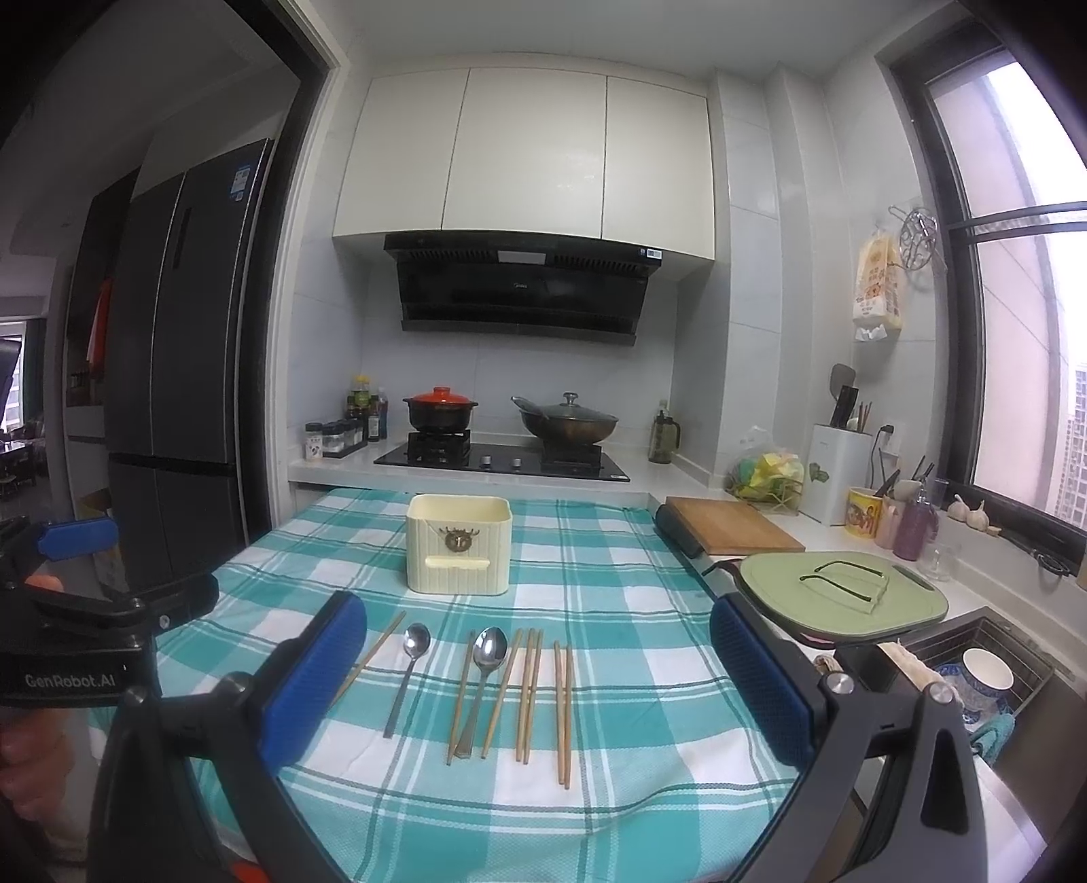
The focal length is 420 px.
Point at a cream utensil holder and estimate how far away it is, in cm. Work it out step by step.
Pixel: (458, 538)
Opposite edges: (407, 543), (510, 546)
Span in pixels = √((510 - 407)² + (546 - 543)²) = 103 px
Physical span ≈ 15.3 cm
Depth = focal length × physical span / span in pixels = 420 × 15.3 / 103 = 62.4 cm
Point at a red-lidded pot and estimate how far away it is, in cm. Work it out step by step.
Pixel: (432, 412)
Opposite edges: (409, 409), (471, 409)
Span in pixels = 471 - 409 = 62 px
Physical span ≈ 20.1 cm
Depth = focal length × physical span / span in pixels = 420 × 20.1 / 62 = 136.2 cm
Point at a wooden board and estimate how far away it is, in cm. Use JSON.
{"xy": [726, 528], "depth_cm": 74.8}
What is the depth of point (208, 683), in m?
0.307
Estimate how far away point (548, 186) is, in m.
1.071
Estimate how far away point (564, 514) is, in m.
1.012
